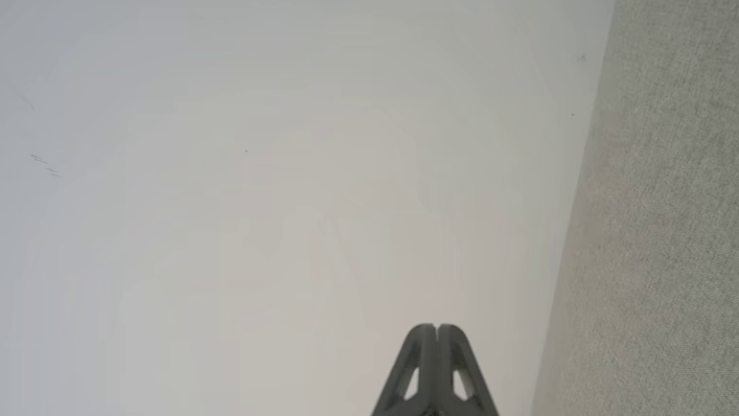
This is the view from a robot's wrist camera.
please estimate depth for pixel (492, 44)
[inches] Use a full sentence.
Pixel (492, 44) appears at a camera distance of 21.9 in.
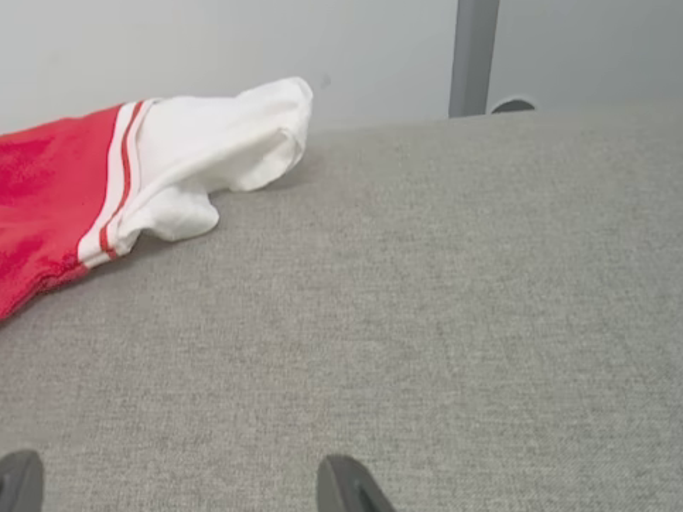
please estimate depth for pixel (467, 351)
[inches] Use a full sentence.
Pixel (467, 351) appears at a camera distance of 10.3 in.
